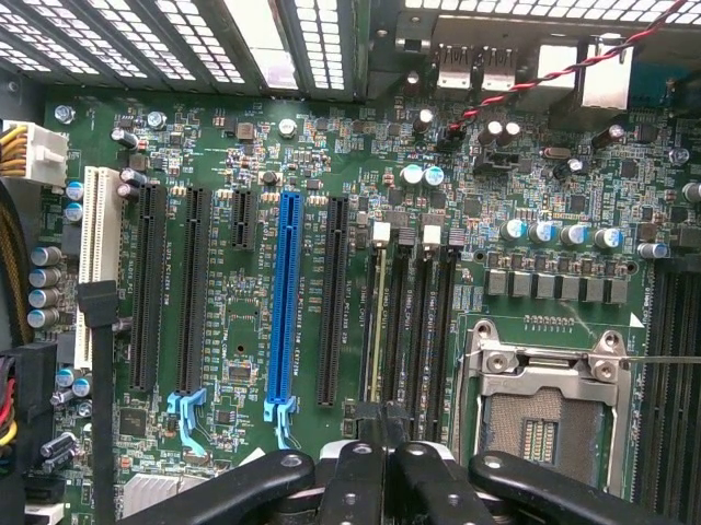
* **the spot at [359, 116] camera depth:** 18.9cm
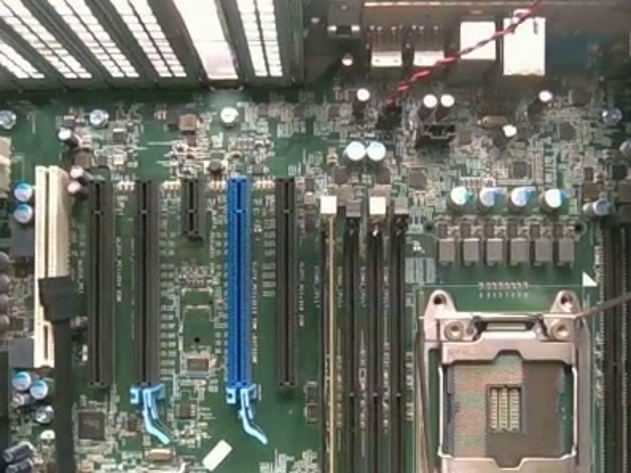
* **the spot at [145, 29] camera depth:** 23.0cm
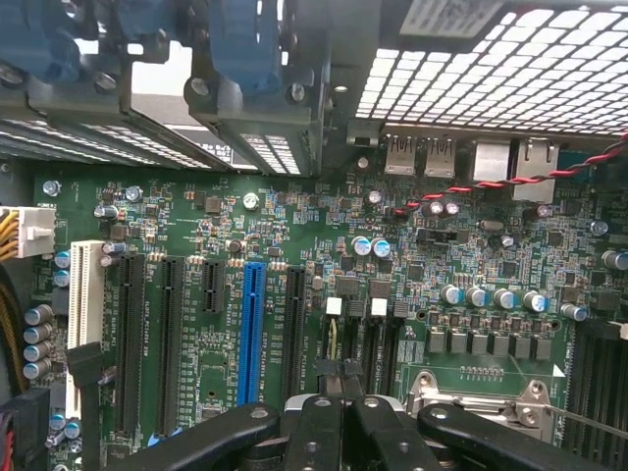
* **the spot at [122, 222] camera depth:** 19.3cm
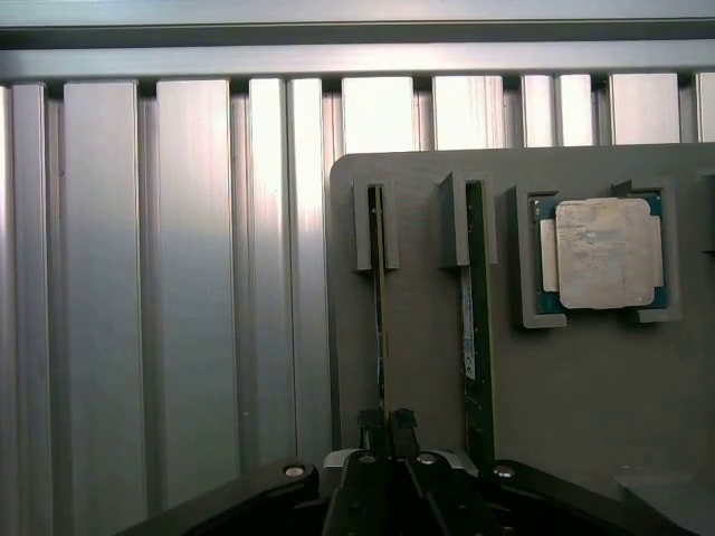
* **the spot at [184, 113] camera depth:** 19.0cm
